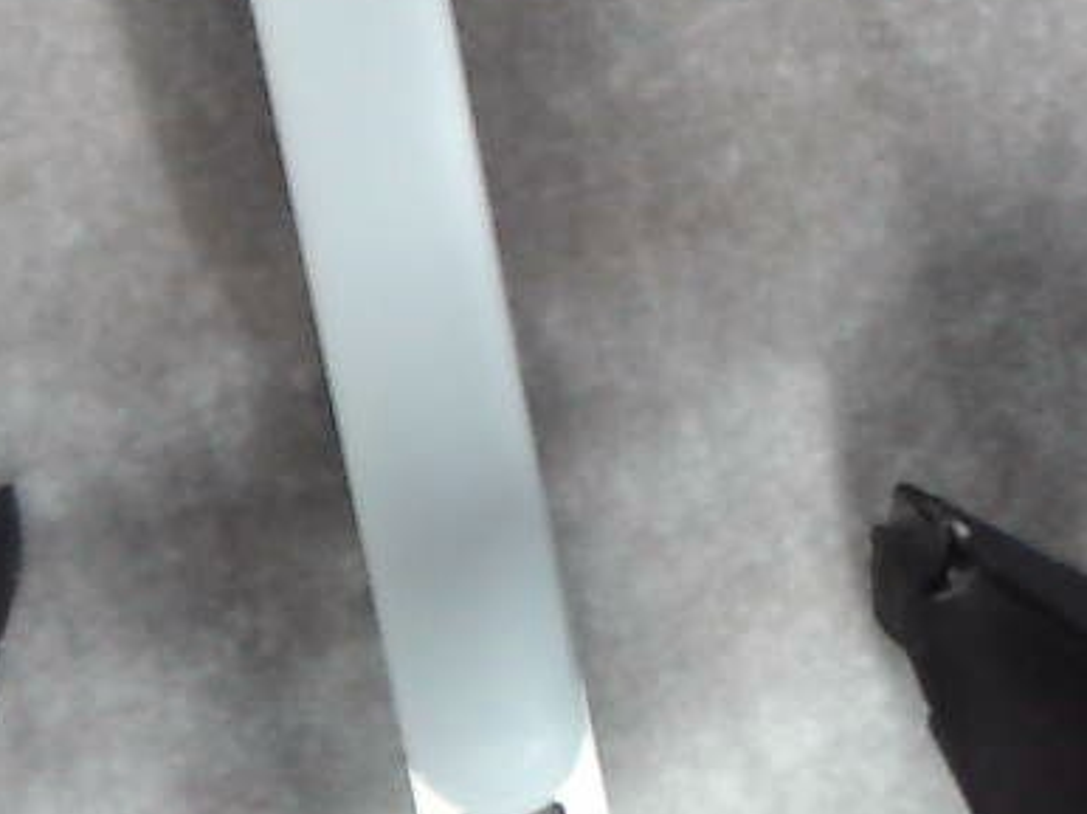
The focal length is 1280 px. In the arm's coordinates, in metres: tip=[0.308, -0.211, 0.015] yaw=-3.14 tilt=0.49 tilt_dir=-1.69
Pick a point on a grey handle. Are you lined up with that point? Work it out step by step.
Grey handle: at (375, 215)
Spot straight below the gripper: (454, 533)
Offset right in the picture ≈ -0.009 m
Offset up in the picture ≈ 0.031 m
Picture right, in the arm's axes = (cos(yaw), sin(yaw)) = (cos(-3.14), sin(-3.14)) = (-1.000, -0.002)
Picture up, in the arm's axes = (-sin(yaw), cos(yaw)) = (0.002, -1.000)
Move = offset right × picture right + offset up × picture up = -0.009 × (-1.000, -0.002) + 0.031 × (0.002, -1.000) = (0.009, -0.031) m
New position = tip + move = (0.308, -0.211) + (0.009, -0.031) = (0.317, -0.242) m
Length of the move = √(0.009² + (-0.031)²) = 0.032 m
Lined up (within 0.02 m)? 0.032 ≥ 0.02, so no
